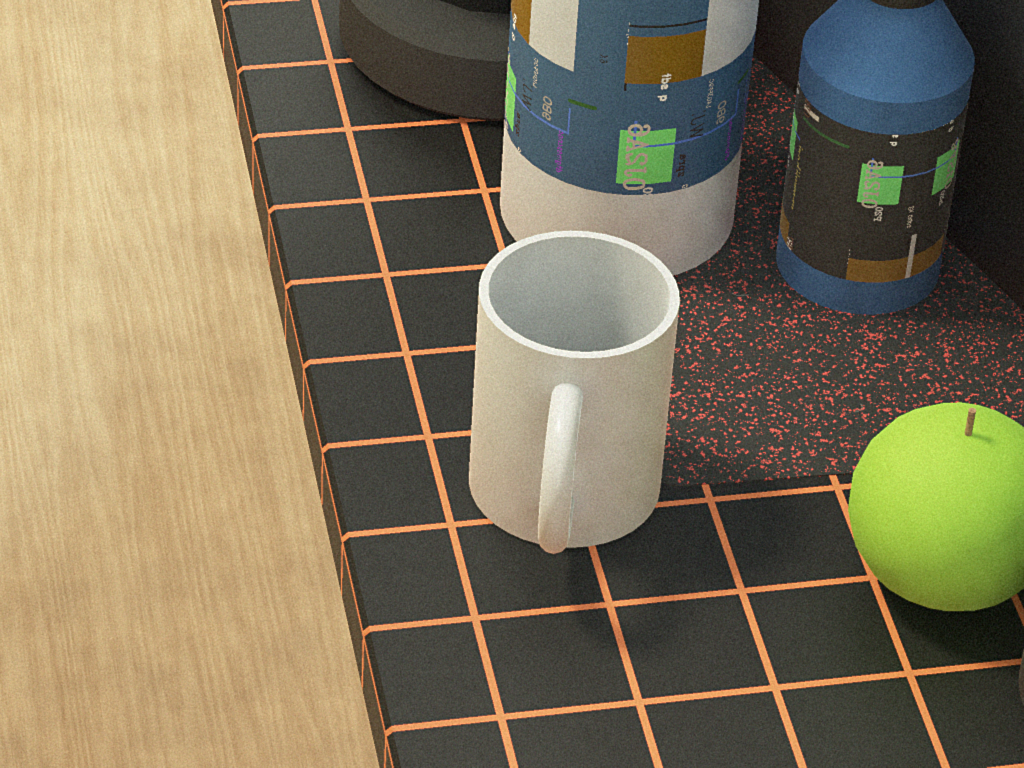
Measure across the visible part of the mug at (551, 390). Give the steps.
Actual span ≈ 6.4 cm
Edge pixels: (474, 387), (669, 397)
Span in the image = √((669 - 474)² + (397 - 387)²) = 195 px
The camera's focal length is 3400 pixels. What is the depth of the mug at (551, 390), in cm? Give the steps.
Depth = focal length × actual span / span in the image = 3400 × 6.4 / 195 = 111.6 cm
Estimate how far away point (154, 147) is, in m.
2.727
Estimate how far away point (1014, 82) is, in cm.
120.5
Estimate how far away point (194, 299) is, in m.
2.585
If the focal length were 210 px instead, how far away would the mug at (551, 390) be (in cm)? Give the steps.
Depth = focal length × actual span / span in the image = 210 × 6.4 / 195 = 6.9 cm
